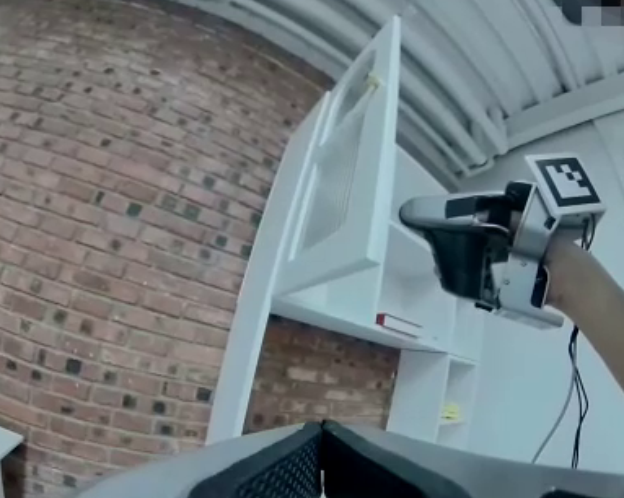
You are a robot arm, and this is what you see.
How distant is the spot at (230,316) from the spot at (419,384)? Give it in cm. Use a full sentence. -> Measured point to point, the spot at (419,384) and the spot at (230,316) are 72.7 centimetres apart.
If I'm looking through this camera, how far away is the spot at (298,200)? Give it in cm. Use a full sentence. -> The camera sees the spot at (298,200) at a depth of 54.1 centimetres.
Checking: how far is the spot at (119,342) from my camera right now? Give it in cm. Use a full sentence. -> The distance from the camera to the spot at (119,342) is 52.8 centimetres.
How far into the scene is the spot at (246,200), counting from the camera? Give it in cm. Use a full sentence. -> The spot at (246,200) is at a depth of 83.2 centimetres.
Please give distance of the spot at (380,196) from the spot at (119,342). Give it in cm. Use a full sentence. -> The Euclidean distance from the spot at (380,196) to the spot at (119,342) measures 71.1 centimetres.
